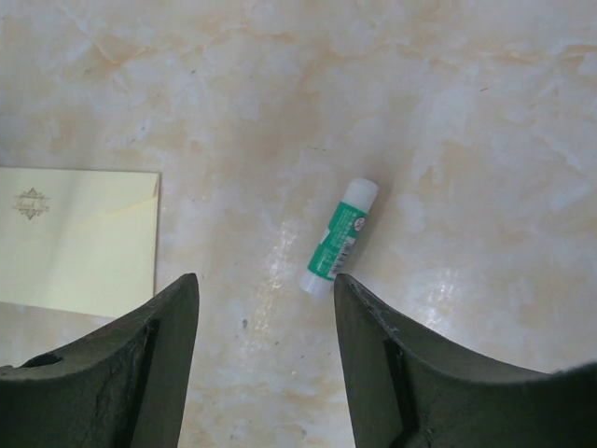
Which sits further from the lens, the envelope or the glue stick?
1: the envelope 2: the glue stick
1
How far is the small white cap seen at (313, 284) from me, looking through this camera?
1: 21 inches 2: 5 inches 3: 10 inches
3
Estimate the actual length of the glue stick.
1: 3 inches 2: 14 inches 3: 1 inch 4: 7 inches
1
